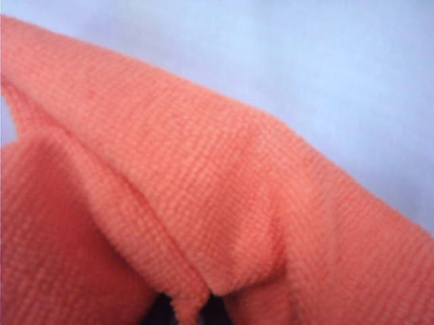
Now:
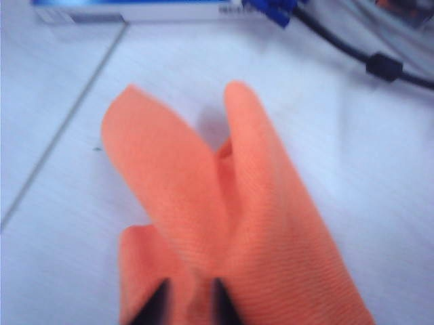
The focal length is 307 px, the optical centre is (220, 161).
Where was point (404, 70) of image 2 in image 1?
out of view
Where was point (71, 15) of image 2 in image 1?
out of view
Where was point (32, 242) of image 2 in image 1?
out of view
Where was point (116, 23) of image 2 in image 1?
out of view
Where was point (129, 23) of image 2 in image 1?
out of view
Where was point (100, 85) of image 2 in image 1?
out of view
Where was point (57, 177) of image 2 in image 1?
out of view
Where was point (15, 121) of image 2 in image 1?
out of view
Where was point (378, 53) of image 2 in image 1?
out of view
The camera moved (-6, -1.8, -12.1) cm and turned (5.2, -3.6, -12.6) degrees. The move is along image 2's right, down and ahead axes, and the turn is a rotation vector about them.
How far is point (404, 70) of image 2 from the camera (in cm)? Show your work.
Match in image 1: out of view, so can't triangulate
Depth by eye: about 22.6 cm
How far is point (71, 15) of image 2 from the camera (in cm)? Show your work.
Match in image 1: out of view, so can't triangulate
Depth by eye: about 23.8 cm
